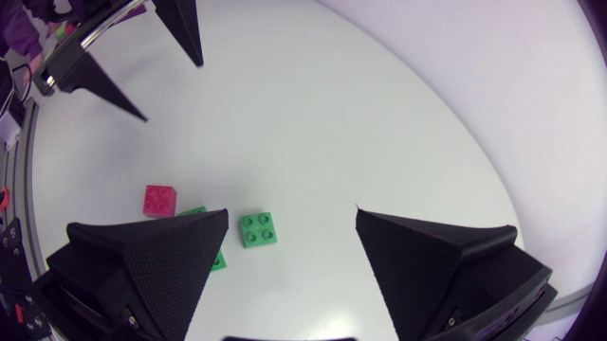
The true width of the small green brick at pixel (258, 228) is 32 millimeters.
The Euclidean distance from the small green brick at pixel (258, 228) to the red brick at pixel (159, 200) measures 104 millimeters.
